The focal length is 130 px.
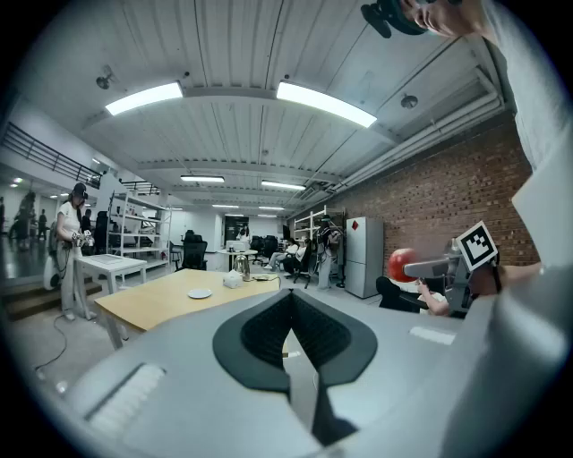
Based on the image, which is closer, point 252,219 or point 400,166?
point 400,166

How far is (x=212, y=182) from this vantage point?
12.583ft

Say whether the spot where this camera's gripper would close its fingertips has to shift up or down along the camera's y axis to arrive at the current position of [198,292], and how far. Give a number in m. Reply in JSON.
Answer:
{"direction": "down", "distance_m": 0.375}

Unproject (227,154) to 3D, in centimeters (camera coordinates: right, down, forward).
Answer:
(-128.4, -148.8, 249.3)

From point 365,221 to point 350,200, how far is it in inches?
52.55

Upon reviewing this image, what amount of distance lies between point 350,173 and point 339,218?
4.072 ft

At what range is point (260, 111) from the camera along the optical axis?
4.977ft

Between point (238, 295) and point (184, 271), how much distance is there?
0.754 meters

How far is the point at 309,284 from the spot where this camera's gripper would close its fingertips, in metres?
3.100

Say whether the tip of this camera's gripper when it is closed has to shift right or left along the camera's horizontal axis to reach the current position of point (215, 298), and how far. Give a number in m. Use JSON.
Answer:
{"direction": "left", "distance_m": 0.452}

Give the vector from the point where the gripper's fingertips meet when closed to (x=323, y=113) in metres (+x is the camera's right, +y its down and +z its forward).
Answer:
(0.419, -1.442, 1.246)

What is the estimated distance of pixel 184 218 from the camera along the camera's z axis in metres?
4.449

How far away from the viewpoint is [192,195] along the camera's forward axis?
14.106 ft

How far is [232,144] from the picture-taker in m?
2.196

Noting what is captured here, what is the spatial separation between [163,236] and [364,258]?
5585 millimetres

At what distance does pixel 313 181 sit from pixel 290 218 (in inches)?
86.66

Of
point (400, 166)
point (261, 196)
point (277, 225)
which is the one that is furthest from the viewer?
point (277, 225)

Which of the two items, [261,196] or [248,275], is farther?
[261,196]

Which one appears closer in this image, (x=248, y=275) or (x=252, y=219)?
(x=248, y=275)

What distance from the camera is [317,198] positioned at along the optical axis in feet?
15.352

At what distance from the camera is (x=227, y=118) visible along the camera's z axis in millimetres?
1581

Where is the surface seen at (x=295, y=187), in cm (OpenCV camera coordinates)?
(17.7, -98.4, 342.4)

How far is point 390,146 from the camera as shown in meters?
1.952

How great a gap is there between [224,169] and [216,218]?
267.3 centimetres

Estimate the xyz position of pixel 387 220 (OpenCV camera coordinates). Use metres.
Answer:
(1.872, -0.087, 2.242)

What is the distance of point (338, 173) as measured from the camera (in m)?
3.355

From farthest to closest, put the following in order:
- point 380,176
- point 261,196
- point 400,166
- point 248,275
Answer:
point 261,196, point 380,176, point 400,166, point 248,275
